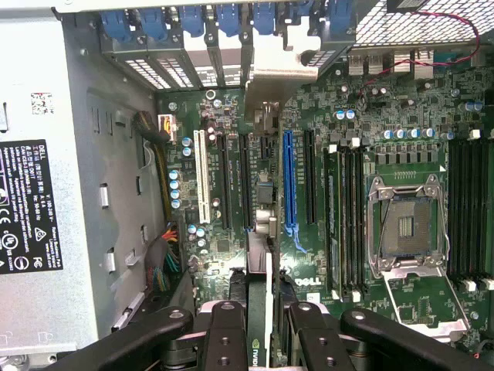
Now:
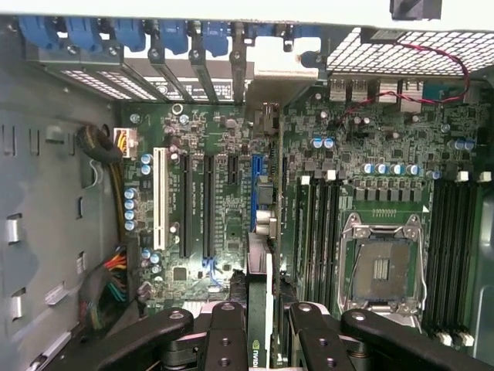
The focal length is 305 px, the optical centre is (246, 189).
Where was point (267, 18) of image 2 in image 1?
out of view
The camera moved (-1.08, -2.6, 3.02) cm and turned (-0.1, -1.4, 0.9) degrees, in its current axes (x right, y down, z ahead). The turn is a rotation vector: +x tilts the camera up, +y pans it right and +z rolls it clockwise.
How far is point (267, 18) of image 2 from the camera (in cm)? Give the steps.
Match in image 1: out of view, so can't triangulate
Depth by eye ≈ 10.9 cm
